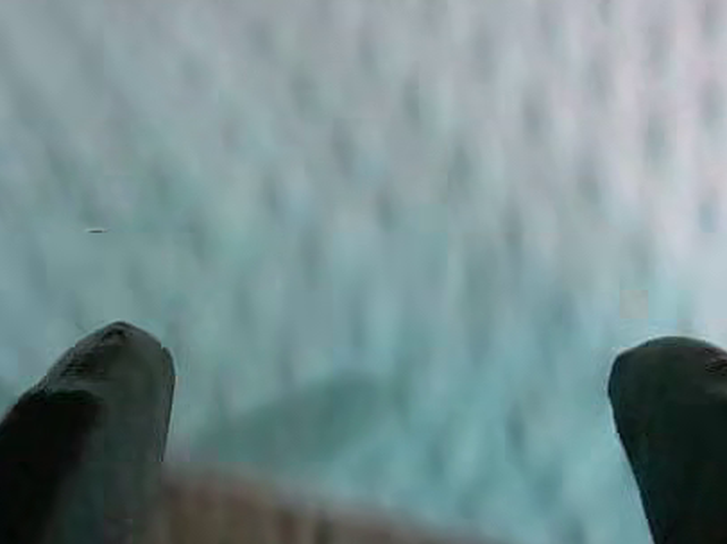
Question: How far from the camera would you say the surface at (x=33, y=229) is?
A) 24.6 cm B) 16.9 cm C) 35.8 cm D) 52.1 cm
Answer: B

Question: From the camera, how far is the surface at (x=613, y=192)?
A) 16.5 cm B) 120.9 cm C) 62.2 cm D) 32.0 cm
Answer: A

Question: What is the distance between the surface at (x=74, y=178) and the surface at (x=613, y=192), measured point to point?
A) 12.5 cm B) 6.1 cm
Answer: A

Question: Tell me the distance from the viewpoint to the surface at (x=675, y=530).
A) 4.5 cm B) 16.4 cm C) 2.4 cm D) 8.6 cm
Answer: D

